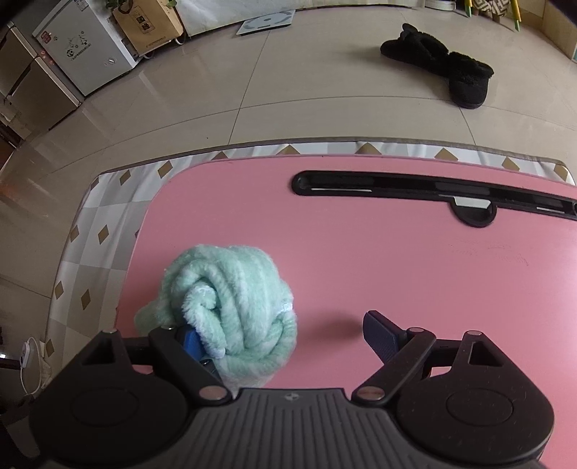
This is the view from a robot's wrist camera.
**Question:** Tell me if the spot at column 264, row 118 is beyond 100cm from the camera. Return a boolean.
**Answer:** false

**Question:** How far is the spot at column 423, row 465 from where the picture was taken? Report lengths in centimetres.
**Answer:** 3.3cm

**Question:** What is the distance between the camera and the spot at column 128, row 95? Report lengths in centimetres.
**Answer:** 94.9cm

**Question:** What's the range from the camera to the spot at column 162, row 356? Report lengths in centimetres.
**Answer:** 7.2cm

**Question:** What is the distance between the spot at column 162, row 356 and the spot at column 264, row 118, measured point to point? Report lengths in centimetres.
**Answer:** 67.6cm

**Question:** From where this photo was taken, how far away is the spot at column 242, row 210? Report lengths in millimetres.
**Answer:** 214mm

